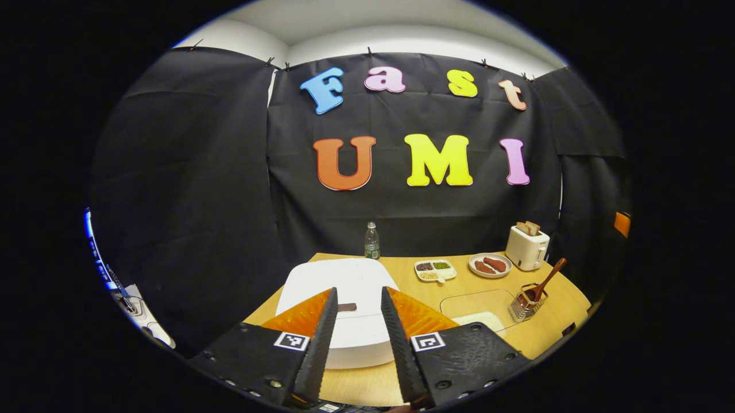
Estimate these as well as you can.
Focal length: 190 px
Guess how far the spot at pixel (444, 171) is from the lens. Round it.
About 0.86 metres from the camera.

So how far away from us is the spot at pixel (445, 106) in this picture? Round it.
It's 0.80 metres away.

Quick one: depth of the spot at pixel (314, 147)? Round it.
Close to 0.91 metres.

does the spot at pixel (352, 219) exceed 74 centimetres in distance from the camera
Yes.

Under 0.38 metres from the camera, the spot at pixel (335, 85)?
No.

